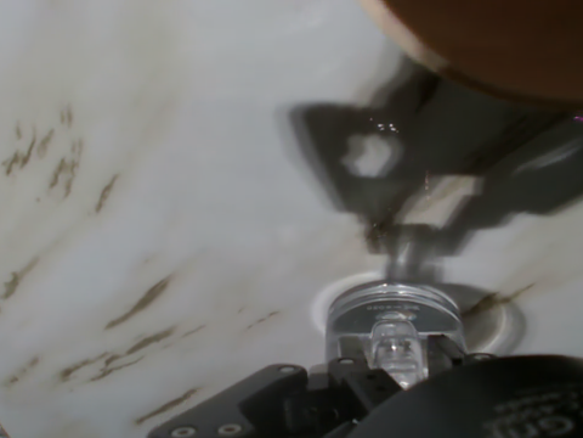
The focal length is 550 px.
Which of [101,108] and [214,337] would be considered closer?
[101,108]

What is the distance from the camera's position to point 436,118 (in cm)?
20.4

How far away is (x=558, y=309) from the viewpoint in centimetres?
28.5

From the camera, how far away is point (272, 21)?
182 mm

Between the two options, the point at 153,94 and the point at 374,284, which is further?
the point at 374,284

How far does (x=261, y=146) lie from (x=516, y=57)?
14.6cm

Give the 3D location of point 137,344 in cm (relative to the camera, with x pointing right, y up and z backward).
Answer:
(-9.5, -7.8, -34.2)

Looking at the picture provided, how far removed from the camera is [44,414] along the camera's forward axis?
1.406 ft

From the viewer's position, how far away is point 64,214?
258 millimetres

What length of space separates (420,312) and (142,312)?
15.5 cm

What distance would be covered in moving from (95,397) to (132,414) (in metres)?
0.033

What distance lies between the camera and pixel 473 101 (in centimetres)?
19.8

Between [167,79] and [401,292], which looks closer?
[167,79]

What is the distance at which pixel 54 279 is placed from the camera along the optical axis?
296 millimetres

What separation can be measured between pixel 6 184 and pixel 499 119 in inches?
8.22

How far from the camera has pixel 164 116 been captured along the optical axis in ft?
0.698

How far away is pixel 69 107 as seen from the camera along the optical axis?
213 mm

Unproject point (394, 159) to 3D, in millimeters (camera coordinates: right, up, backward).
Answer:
(41, 24, -220)

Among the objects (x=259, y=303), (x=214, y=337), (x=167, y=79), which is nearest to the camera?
(x=167, y=79)

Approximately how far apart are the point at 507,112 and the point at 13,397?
0.391 m

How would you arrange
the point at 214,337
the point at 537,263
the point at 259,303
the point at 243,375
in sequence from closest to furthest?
the point at 537,263 < the point at 259,303 < the point at 214,337 < the point at 243,375

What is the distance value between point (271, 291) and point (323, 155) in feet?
0.320

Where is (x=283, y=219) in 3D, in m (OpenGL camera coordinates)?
(-0.004, 0.000, -0.250)
